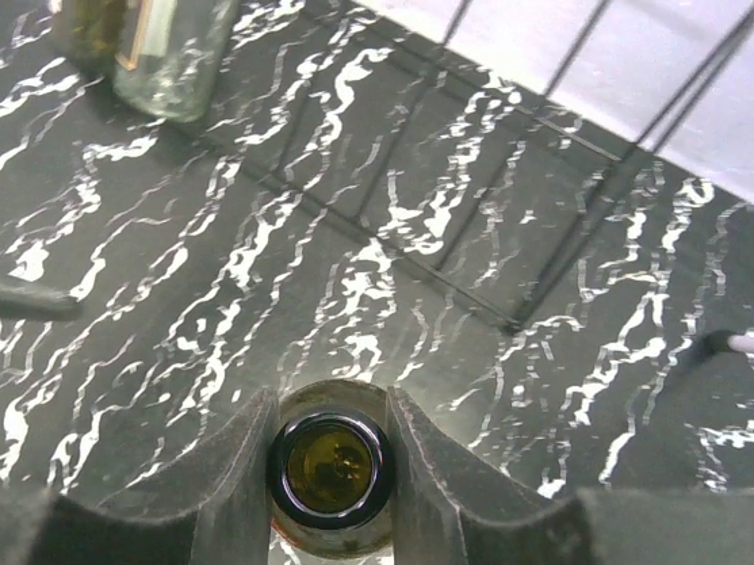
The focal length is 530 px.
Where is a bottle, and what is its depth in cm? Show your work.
Pixel: (173, 39)
Endpoints: (119, 39), (219, 63)
Size in pixels = √((219 - 119)² + (63 - 39)²) = 103 px
Physical size ≈ 8.2 cm
Depth = focal length × physical size / size in pixels = 530 × 8.2 / 103 = 42.2 cm
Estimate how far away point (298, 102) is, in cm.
52.1
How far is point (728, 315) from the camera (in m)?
0.474
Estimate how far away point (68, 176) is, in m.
0.491
